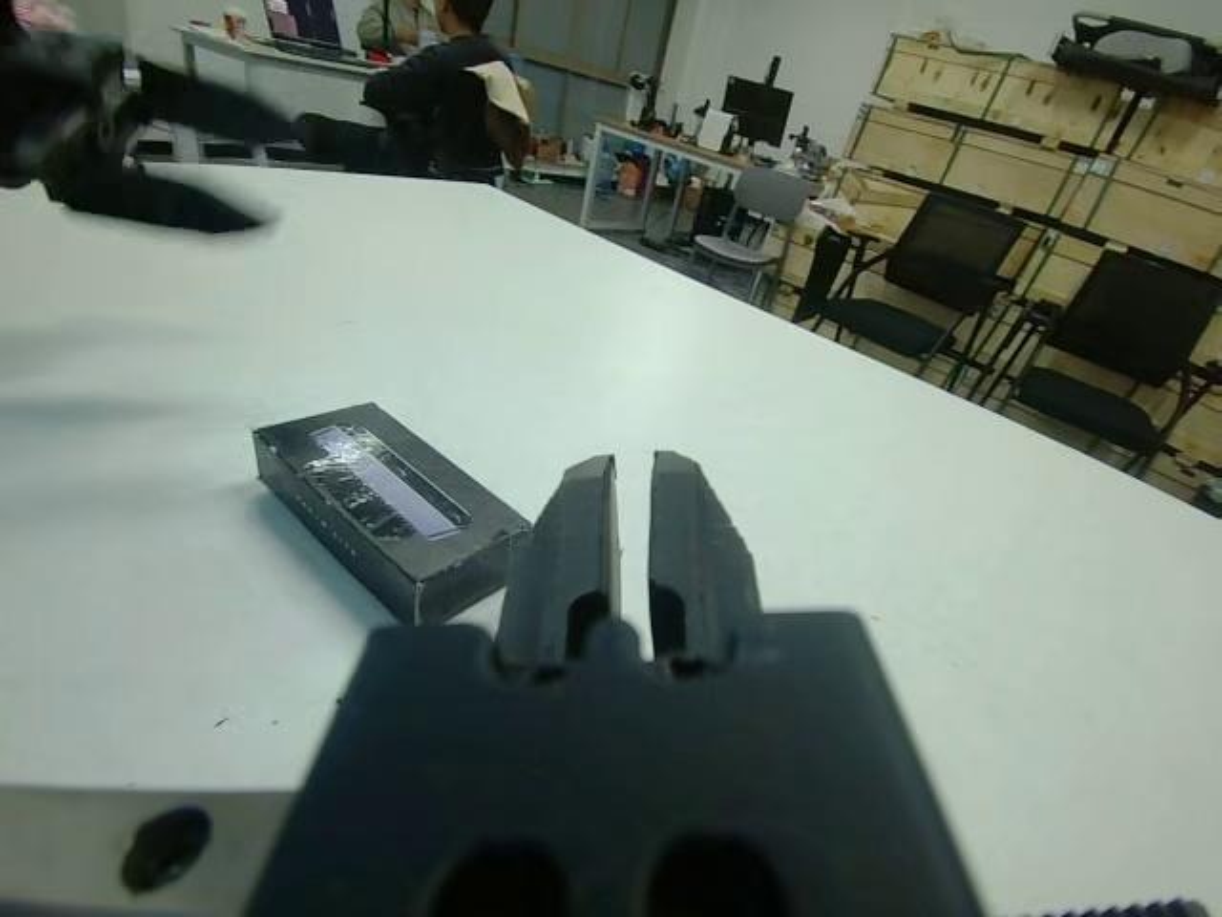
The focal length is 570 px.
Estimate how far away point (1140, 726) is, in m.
0.251
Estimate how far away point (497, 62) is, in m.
1.907
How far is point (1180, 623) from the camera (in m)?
0.326
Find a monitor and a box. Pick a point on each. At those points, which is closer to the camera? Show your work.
Monitor: pixel (760, 106), depth ≈ 337.2 cm
Box: pixel (405, 520), depth ≈ 22.1 cm
Comparison: 22.1 < 337.2
Answer: box
